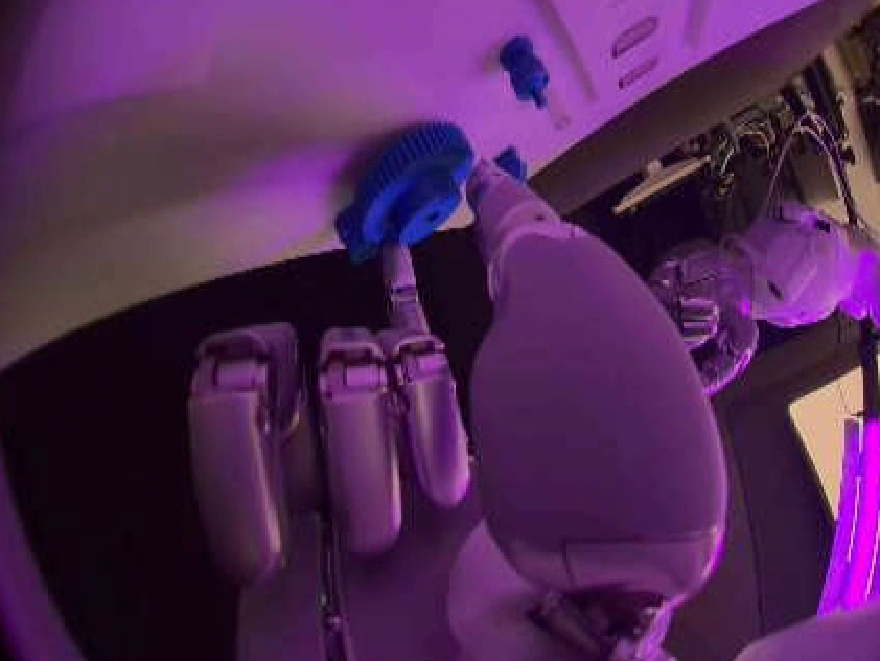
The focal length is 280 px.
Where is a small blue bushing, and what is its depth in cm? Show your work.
Location: (414, 185)
Opposite edges: (350, 250), (464, 136)
Size in the image = √((464 − 350)² + (250 − 136)²) = 161 px
Real size ≈ 7.2 cm
Depth = focal length × real size ÷ size in the image = 280 × 7.2 ÷ 161 = 12.5 cm
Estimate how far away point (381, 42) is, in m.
0.061
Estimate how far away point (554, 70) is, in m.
0.106
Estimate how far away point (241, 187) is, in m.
0.074
